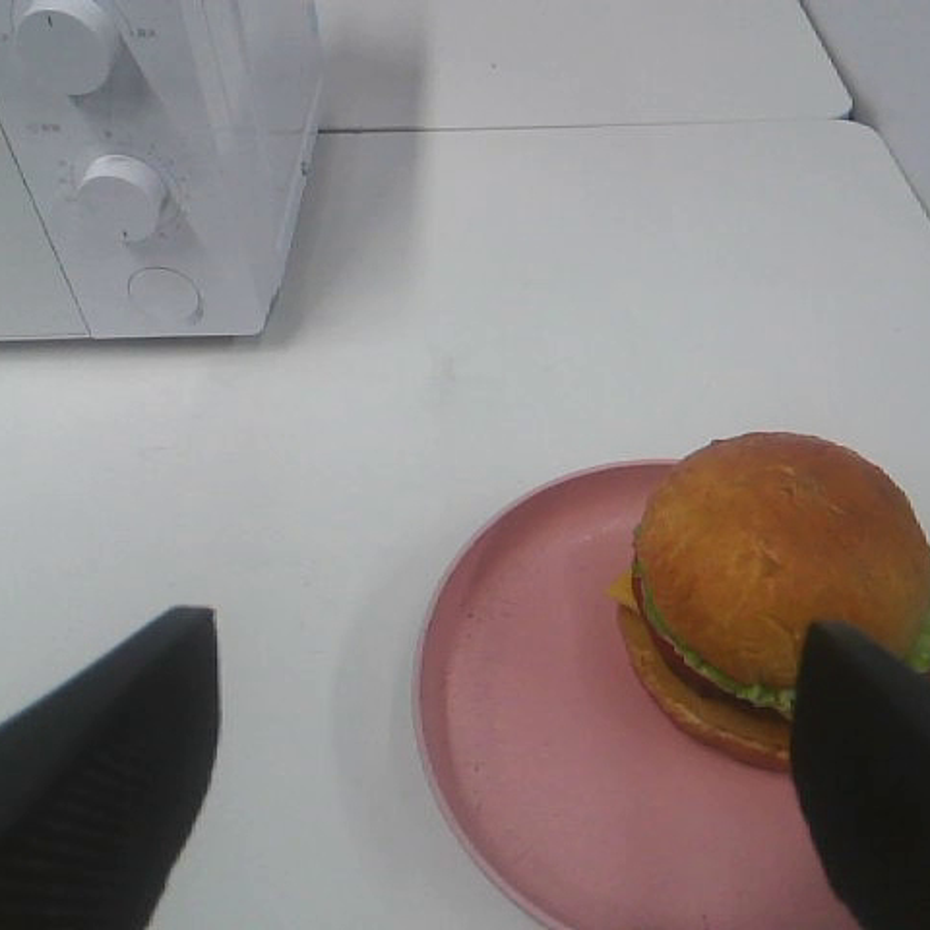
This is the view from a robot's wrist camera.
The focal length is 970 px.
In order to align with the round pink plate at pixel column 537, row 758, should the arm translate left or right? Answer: I'm going with right.
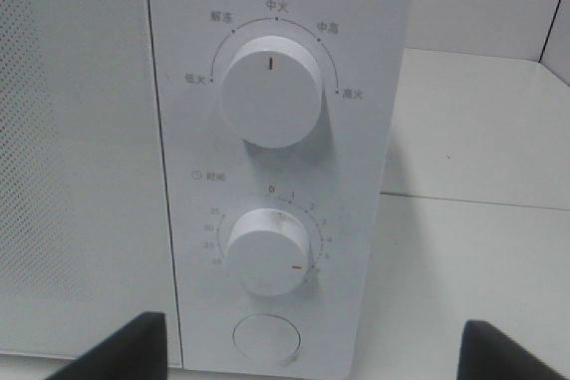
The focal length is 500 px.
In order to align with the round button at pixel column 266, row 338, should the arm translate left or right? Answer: I'm going with left.
